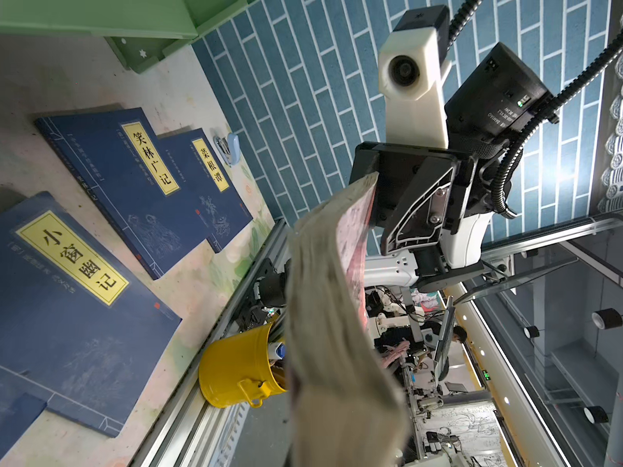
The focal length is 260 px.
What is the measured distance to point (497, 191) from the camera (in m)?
0.231

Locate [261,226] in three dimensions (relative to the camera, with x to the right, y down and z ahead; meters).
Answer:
(-0.125, -0.012, 0.675)

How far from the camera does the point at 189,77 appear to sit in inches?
22.43

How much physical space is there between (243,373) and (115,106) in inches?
14.75

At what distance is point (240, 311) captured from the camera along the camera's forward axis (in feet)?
1.557

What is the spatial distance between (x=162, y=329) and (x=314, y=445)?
1.040 ft

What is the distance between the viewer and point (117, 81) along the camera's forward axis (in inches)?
15.62

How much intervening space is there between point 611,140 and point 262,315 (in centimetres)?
90.3

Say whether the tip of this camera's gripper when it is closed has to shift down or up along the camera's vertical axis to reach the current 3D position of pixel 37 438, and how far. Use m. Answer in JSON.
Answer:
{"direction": "down", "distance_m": 0.093}

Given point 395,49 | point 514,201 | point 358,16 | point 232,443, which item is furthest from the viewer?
point 514,201

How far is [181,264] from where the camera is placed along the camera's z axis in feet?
1.297

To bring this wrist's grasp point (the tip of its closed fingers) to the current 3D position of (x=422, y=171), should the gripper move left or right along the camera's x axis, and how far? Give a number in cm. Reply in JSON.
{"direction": "right", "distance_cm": 7.1}

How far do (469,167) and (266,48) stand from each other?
635 mm

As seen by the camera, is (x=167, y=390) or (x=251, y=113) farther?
(x=251, y=113)

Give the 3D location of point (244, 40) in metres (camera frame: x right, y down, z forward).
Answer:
(-0.155, -0.421, 0.662)

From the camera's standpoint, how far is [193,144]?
1.600 ft

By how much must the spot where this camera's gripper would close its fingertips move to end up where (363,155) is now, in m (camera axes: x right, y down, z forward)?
(0.037, -0.113, 0.115)

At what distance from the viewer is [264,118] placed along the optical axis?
72.4 cm

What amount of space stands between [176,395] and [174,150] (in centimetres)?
33.8

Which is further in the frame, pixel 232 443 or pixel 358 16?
pixel 358 16

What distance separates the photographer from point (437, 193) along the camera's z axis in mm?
183

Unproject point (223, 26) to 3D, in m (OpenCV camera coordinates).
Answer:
(-0.203, -0.446, 0.659)

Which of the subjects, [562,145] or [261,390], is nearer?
[261,390]

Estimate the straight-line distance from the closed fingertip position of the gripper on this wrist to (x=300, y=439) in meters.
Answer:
0.026

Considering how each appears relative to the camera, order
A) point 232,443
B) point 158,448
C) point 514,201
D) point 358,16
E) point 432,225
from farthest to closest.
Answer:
point 514,201 → point 358,16 → point 232,443 → point 158,448 → point 432,225

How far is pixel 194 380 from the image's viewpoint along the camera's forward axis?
353mm

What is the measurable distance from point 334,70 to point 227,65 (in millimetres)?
262
